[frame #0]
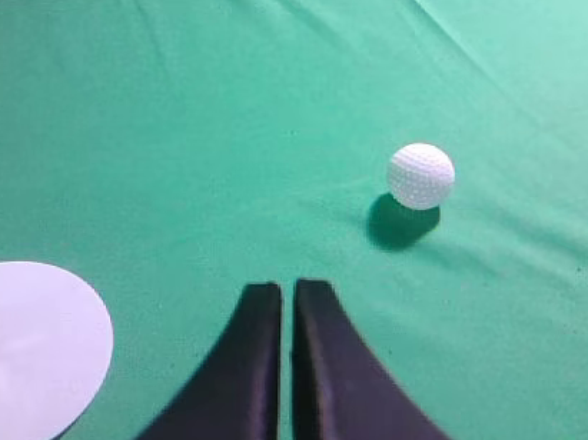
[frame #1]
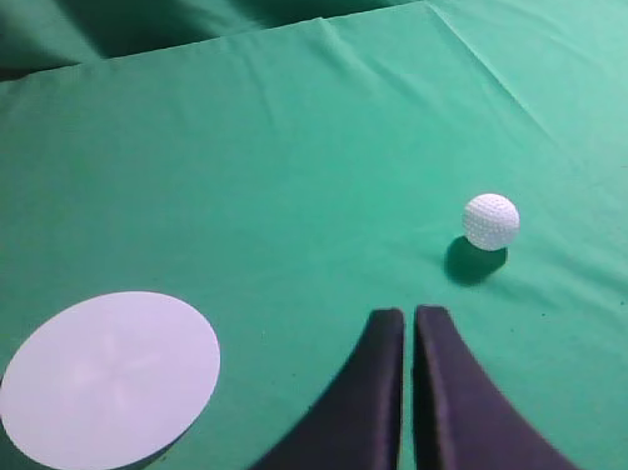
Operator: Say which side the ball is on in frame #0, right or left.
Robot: right
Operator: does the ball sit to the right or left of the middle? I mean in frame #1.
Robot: right
